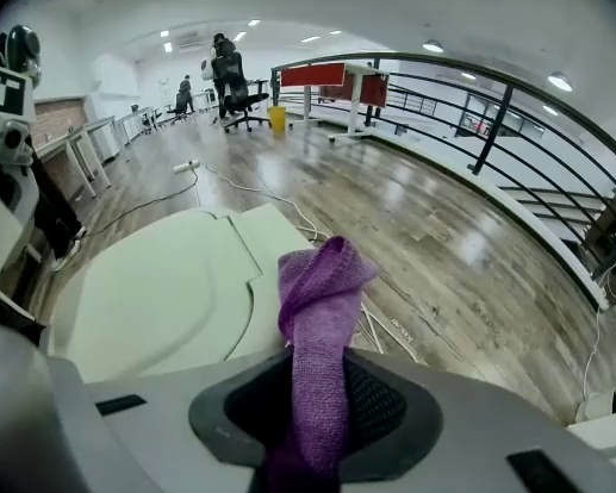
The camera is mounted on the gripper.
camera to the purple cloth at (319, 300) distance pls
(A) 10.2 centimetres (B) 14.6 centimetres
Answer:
A
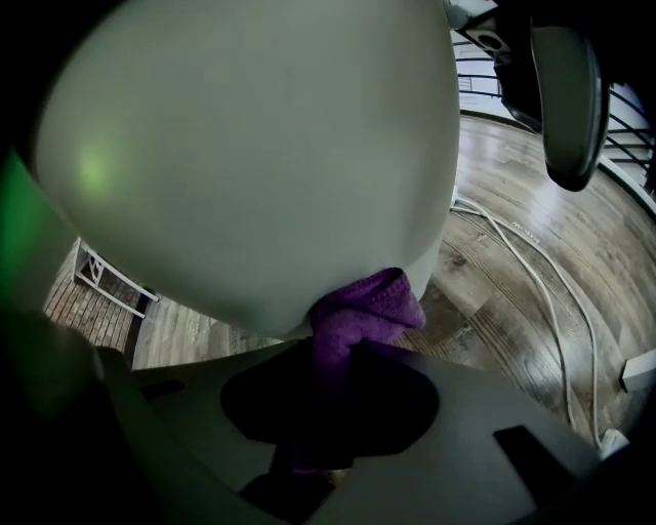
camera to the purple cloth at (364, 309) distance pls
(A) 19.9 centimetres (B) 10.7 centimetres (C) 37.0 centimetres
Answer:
B
